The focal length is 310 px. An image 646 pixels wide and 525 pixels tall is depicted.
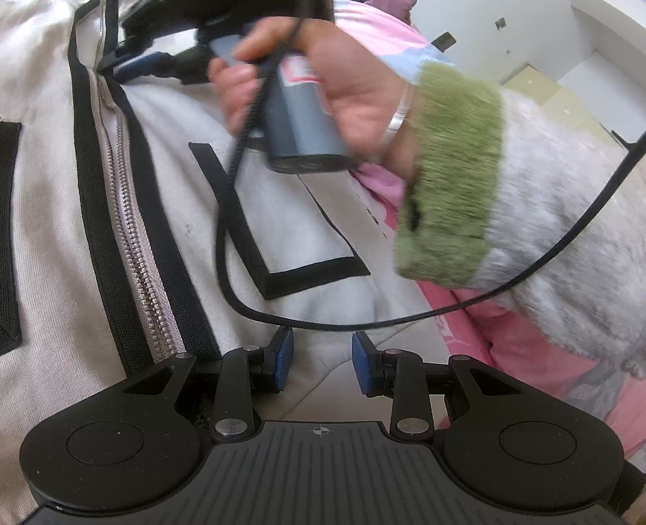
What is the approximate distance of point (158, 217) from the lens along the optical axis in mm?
135

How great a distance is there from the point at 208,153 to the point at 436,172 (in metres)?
0.149

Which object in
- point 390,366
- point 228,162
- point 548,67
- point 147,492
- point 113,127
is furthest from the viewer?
point 548,67

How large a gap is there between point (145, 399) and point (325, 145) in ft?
0.453

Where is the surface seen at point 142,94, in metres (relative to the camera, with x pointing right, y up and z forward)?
(-0.143, 0.134, 0.186)

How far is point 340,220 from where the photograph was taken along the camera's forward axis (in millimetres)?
256

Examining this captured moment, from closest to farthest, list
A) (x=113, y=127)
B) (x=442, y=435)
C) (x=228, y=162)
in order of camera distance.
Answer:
(x=442, y=435), (x=113, y=127), (x=228, y=162)

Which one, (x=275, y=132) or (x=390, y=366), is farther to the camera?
(x=275, y=132)

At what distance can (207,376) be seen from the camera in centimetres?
9.1

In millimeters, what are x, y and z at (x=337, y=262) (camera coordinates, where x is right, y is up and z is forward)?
(10, 0, 219)

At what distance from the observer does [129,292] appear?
107 mm

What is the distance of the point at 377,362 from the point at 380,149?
0.121 meters

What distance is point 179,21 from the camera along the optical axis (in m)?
0.144

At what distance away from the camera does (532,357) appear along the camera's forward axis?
37.8 centimetres

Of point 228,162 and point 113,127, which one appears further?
point 228,162

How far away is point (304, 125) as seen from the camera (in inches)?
5.91

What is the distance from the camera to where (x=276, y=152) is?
15.2cm

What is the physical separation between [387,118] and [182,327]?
0.152 metres

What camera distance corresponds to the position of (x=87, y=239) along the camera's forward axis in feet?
0.336

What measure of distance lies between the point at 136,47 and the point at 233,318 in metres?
0.212

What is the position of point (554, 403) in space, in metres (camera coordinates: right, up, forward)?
(0.062, -0.038, 0.058)

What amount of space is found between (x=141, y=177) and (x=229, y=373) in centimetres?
11.6
